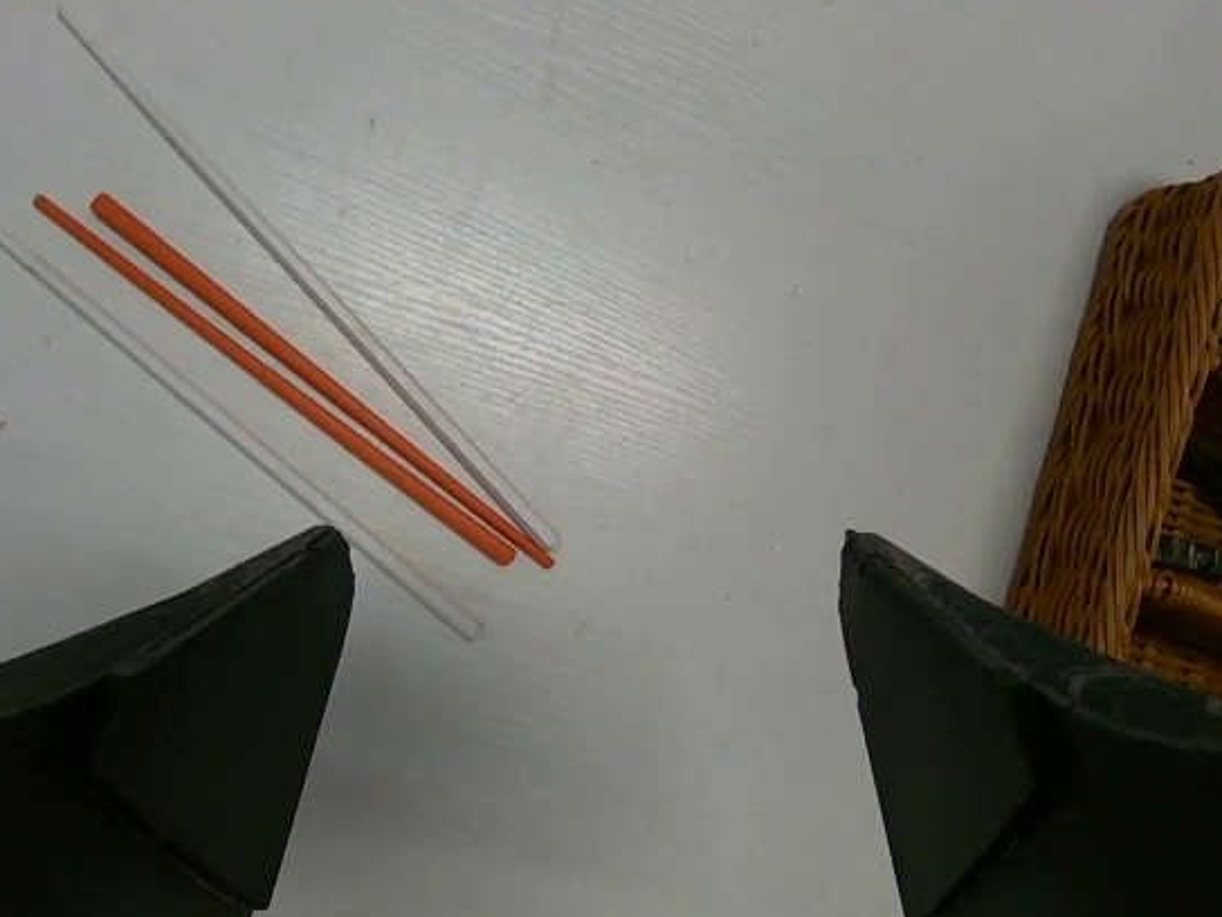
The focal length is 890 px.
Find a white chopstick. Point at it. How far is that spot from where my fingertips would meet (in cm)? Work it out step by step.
Where the fingertips would meet: at (591, 550), depth ≈ 14.9 cm
White chopstick: at (387, 365), depth ≈ 29.7 cm
Forward = object depth − fingertip depth = 29.7 − 14.9 = 14.8 cm
Right of the fingertips ≈ -7.4 cm
Down from the fingertips ≈ -4.6 cm
Distance = √(forward² + right² + down²) = √(14.8² + (-7.4)² + (-4.6)²) = 17.2 cm
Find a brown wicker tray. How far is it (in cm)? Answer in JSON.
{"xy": [1182, 358], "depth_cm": 31.4}
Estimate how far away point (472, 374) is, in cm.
30.6
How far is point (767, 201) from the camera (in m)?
0.34
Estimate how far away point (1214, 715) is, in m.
0.07
